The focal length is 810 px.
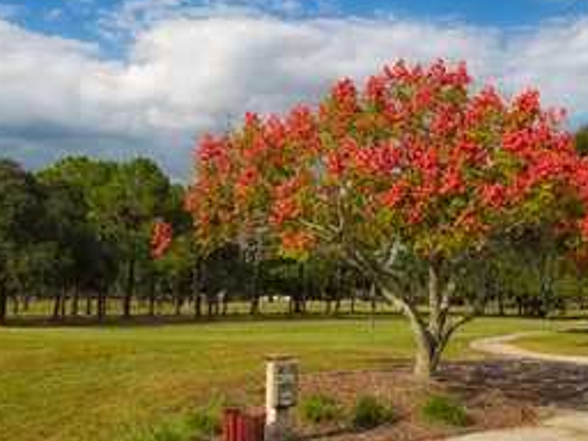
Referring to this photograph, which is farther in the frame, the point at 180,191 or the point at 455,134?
the point at 180,191

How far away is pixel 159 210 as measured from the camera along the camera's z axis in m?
71.6

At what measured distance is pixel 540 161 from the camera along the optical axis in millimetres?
15426

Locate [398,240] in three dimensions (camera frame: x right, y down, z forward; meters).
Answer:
(2.22, 0.41, 16.96)

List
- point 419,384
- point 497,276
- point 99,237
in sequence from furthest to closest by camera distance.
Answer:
point 99,237 > point 497,276 > point 419,384

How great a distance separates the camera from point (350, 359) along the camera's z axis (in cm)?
2445

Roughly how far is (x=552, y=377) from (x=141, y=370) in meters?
11.6

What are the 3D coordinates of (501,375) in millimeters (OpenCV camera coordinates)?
(6100, 4568, 23051)

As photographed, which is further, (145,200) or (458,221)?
(145,200)

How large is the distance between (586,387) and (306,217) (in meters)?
10.1

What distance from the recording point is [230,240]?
64.2ft

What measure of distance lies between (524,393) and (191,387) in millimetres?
8252

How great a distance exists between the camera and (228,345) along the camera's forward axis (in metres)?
29.1

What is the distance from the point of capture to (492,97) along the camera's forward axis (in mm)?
16814

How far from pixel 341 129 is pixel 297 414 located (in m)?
6.05

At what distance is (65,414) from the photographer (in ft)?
55.1

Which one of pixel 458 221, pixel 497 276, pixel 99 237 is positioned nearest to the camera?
pixel 458 221

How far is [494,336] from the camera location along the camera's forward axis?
149ft

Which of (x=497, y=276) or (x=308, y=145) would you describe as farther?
(x=497, y=276)

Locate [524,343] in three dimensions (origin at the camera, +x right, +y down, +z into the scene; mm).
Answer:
(11443, 6117, 38804)

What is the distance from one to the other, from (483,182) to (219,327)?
3928 centimetres

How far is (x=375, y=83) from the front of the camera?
17677 mm

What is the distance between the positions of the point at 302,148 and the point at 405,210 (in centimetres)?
297
